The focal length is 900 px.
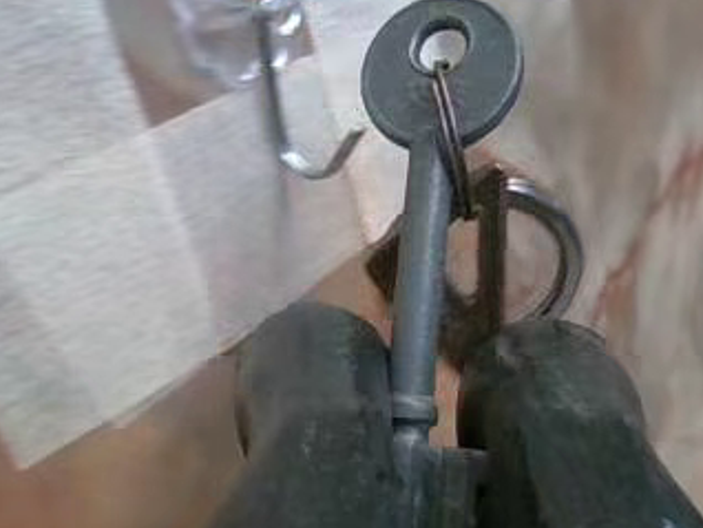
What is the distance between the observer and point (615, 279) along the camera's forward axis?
0.740ft

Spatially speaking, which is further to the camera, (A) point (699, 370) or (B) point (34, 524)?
(A) point (699, 370)

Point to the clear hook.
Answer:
[264, 34]

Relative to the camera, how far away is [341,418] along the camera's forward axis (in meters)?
0.081

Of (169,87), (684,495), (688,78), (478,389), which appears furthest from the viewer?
(688,78)

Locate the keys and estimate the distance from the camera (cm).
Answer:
(427, 120), 11.6 cm

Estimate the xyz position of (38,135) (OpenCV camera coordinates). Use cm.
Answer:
(-3.5, -1.4, 10.1)

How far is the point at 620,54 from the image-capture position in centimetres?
21.2

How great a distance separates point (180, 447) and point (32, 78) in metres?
0.050

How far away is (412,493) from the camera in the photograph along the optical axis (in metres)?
0.092

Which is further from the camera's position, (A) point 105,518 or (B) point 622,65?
(B) point 622,65

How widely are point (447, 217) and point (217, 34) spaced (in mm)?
38

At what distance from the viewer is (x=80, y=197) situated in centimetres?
10.5

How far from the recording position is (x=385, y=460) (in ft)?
0.248

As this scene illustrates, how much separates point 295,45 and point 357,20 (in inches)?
0.55

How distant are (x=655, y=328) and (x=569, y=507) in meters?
0.200

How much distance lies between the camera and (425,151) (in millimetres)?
114

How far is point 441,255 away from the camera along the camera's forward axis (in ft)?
0.352

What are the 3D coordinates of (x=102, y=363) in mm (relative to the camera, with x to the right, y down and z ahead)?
(-30, 12, 109)
